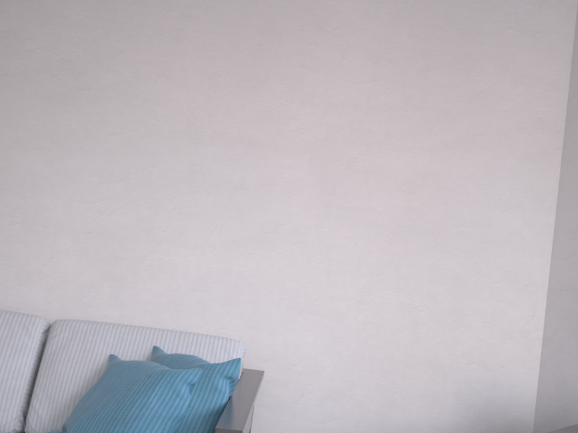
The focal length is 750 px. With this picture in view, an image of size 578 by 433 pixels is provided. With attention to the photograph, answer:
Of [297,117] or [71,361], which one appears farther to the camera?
[297,117]

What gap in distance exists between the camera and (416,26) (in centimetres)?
278

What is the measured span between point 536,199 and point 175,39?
146cm

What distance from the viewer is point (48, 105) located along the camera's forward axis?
2.79m

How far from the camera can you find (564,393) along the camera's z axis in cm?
258

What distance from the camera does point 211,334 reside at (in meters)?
2.70

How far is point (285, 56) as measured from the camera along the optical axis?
110 inches

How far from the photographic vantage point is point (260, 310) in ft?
8.88

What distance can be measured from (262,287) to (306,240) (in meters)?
0.23

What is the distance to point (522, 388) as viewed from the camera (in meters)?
2.66

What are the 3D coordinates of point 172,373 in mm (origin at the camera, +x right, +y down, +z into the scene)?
(-336, 457, 2169)

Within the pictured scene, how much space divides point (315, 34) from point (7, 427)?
1.72 m

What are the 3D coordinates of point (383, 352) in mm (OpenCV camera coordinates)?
(342, 495, 2681)

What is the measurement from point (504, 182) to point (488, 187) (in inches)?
2.4

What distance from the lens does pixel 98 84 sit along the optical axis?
2796 mm

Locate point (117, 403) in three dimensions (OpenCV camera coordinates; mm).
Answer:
(-490, 534, 2139)

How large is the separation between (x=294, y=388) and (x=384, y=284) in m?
0.50

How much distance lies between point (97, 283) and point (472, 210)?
1394mm

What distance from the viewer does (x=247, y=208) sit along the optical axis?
274 centimetres

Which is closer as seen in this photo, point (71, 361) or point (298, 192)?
point (71, 361)

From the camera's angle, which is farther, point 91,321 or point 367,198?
point 367,198
